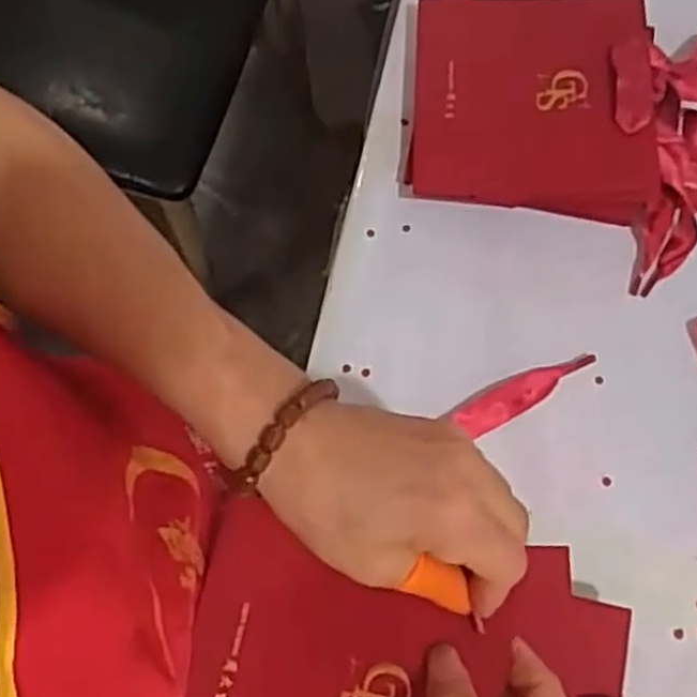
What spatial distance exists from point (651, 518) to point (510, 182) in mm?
210

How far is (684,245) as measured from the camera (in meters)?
0.48

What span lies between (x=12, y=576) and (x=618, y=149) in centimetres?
41.2

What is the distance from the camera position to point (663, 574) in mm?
440

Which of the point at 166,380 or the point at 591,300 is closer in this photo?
the point at 166,380

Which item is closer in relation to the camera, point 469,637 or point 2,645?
point 2,645

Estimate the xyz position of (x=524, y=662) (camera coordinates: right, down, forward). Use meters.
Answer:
(0.071, 0.126, 0.332)

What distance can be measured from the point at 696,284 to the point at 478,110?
165 mm

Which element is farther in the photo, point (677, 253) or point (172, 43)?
point (172, 43)

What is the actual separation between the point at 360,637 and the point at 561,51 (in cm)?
35.7

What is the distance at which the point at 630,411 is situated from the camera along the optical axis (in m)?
0.47

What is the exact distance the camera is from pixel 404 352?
1.589ft

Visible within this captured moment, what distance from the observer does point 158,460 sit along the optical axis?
0.36 metres

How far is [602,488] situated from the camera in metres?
0.45

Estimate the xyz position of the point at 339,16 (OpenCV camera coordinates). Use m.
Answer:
(-0.013, -0.499, 1.256)

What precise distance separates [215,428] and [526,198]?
0.896 feet

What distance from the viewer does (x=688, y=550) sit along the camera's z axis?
17.44 inches

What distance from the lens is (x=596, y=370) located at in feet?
1.54

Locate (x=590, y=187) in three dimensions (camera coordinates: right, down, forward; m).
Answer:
(0.143, -0.095, 0.486)

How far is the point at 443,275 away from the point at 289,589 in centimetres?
21.2

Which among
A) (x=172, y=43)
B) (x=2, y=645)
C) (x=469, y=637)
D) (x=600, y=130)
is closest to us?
(x=2, y=645)

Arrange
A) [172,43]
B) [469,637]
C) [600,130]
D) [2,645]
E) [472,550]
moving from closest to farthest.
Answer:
[2,645], [472,550], [469,637], [600,130], [172,43]

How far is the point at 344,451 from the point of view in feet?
0.99
